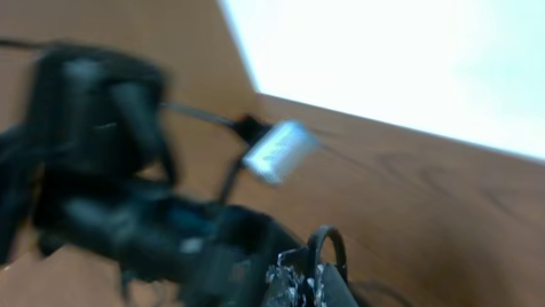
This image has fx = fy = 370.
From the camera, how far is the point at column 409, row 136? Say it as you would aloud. Twenty-nine inches
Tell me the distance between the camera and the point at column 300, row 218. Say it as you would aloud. Twenty-five inches
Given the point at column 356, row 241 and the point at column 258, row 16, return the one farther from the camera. The point at column 258, row 16
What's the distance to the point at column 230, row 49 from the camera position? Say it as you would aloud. Forty-one inches
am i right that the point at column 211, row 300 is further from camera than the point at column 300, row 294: Yes
